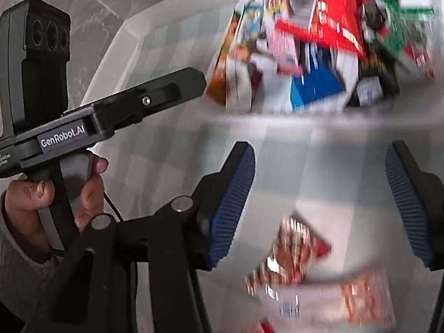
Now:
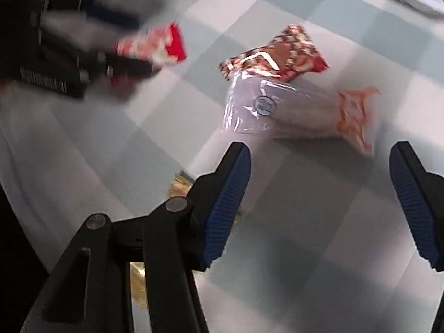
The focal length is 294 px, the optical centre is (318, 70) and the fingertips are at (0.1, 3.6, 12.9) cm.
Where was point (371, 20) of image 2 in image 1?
[358, 166]
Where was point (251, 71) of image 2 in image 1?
[268, 285]
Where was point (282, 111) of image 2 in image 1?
[305, 312]
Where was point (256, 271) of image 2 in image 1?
out of view
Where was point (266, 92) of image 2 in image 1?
[287, 299]
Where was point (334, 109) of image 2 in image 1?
[341, 303]
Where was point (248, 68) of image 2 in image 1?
[265, 283]
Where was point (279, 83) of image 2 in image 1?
[293, 288]
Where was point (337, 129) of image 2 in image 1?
[349, 322]
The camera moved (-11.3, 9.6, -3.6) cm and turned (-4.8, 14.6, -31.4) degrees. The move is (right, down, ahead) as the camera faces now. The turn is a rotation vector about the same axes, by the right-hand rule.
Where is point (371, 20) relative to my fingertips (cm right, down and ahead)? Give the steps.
Same point in image 1: (358, 166)
Lens distortion: small
With the camera's turn undone = (358, 166) rotated by (4.8, -14.6, 31.4) degrees = (237, 129)
Disparity in x = 237 − 371 = -134 px
Pixels from centre = 237 − 318 = -81 px
Depth = (focal length × move right − pixels from centre × move ahead) / disparity = (294 × (-11.3) − (-81) × (-3.6)) / (-134) = (-3322.2 − 291.6) / (-134) = -3613.8 / (-134) = 27.0 cm
Right of the camera ≈ 5.0 cm
Down from the camera ≈ -4.7 cm
From the fingertips = (right, down, depth) − fingertips = (5.0, -4.7, 27.0) − (0.1, 3.6, 12.9) = (4.9, -8.3, 14.1) cm
Between the fingers? no
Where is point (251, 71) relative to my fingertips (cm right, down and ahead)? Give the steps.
Same point in image 1: (268, 285)
Lens distortion: too large to triangulate
Depth by eye ≈ 20.0 cm
Right of the camera = (x − centre x) × depth / focal length = (251 − 318) × 20.0 / 294 = -4.6 cm
Down from the camera = (y − centre y) × depth / focal length = (71 − 70) × 20.0 / 294 = 0.1 cm
From the fingertips = (right, down, depth) − fingertips = (-4.6, 0.1, 20.0) − (0.1, 3.6, 12.9) = (-4.7, -3.5, 7.1) cm
Between the fingers? no
